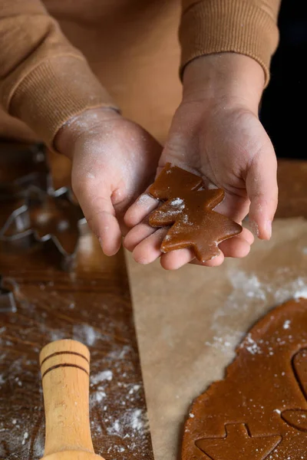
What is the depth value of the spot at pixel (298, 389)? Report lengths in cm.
roughly 61 centimeters
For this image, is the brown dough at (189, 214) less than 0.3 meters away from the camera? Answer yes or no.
no
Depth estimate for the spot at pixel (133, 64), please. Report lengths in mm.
roughly 812 millimeters
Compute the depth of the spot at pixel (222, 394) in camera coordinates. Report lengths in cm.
roughly 61 centimeters
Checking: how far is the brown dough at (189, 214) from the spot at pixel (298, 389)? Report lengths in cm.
roughly 15 centimeters
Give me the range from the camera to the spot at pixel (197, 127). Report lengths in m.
roughly 0.65 meters
